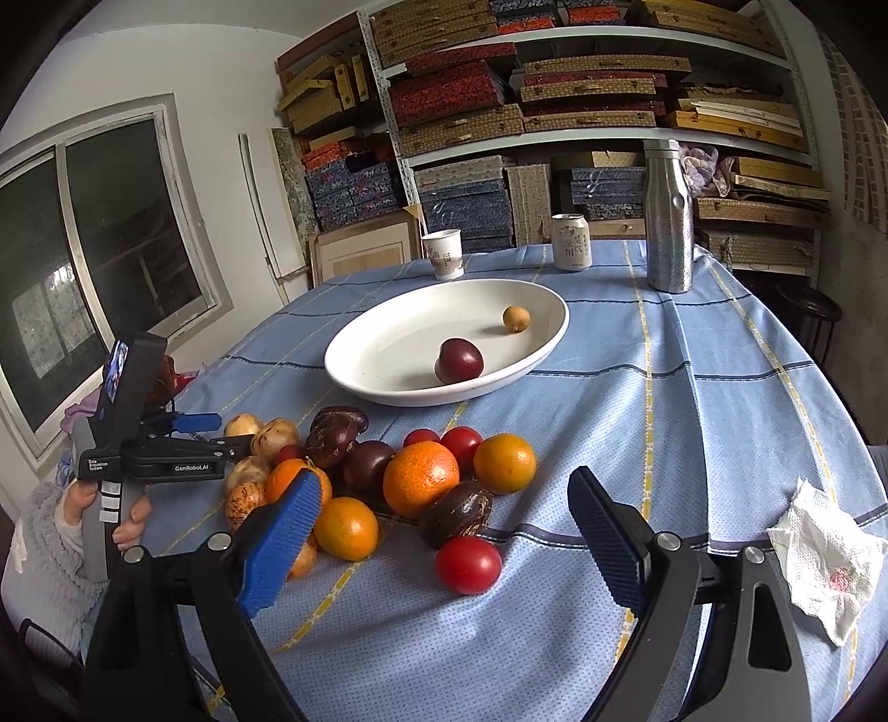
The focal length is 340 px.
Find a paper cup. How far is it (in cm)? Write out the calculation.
Location: (443, 254)
Endpoints: (427, 258), (462, 253)
Size in the image = √((462 − 427)² + (258 − 253)²) = 35 px
Actual size ≈ 6.3 cm
Distance = focal length × actual size ÷ size in the image = 340 × 6.3 ÷ 35 = 61.2 cm
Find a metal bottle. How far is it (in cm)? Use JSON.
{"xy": [668, 217], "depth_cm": 33.5}
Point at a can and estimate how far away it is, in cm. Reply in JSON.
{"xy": [571, 242], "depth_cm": 48.1}
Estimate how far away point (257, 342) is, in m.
0.56
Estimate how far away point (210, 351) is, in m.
1.23
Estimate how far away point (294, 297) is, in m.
1.64
